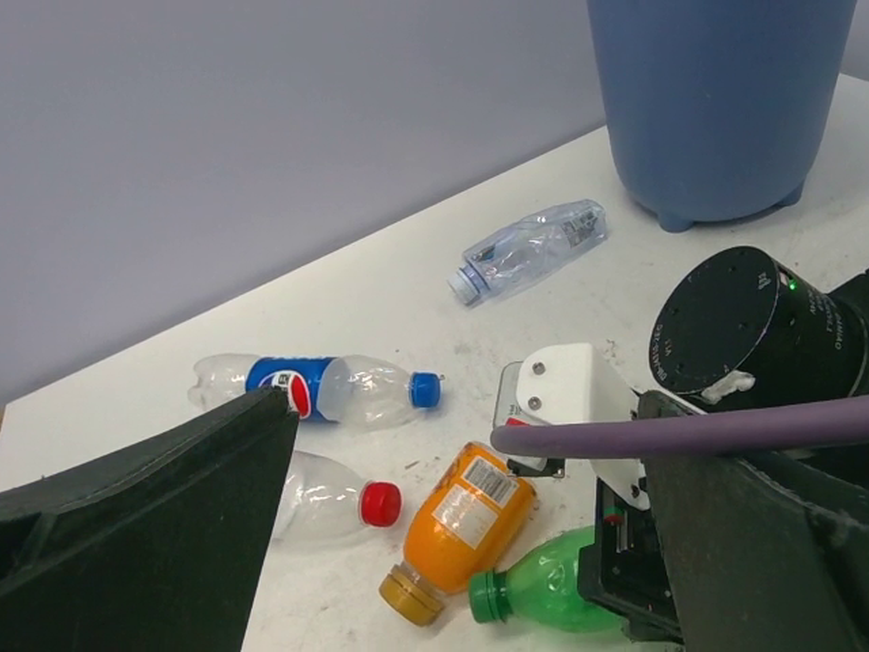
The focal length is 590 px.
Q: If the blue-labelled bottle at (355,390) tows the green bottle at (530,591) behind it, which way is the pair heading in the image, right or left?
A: left
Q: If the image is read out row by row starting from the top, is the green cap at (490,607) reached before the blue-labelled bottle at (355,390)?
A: no
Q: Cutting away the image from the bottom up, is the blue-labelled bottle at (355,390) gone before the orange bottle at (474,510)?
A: no
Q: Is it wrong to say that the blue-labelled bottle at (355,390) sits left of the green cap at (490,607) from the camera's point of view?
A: no
